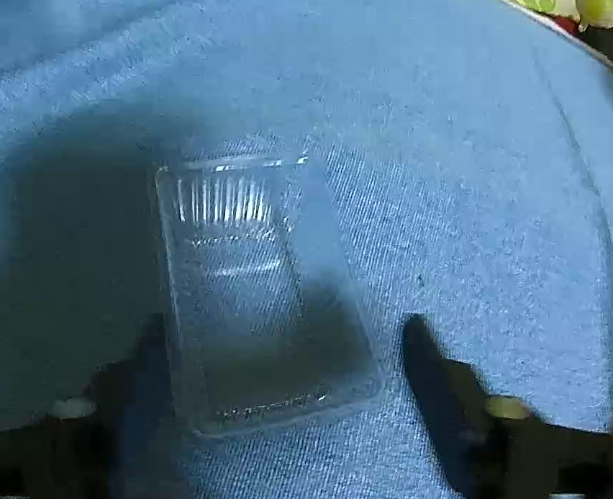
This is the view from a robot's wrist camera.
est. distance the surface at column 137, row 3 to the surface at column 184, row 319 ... 7.4 in
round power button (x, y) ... not visible
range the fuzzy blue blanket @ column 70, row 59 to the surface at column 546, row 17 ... 23.2 in
